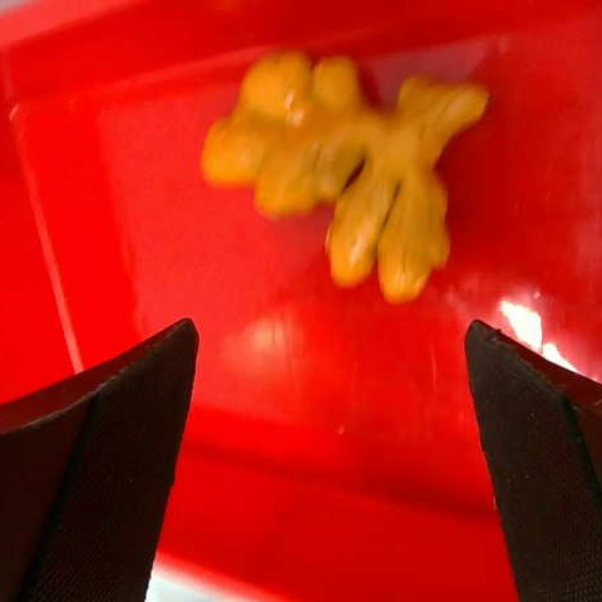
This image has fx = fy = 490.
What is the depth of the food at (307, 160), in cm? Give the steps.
True span ≈ 11.8 cm
Edges: (208, 135), (445, 196)
Span in the image = √((445 − 208)² + (196 − 135)²) = 245 px
Depth = focal length × true span ÷ span in the image = 490 × 11.8 ÷ 245 = 23.6 cm
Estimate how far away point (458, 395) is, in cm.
24.0
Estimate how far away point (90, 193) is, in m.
0.315
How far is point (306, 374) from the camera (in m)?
0.277
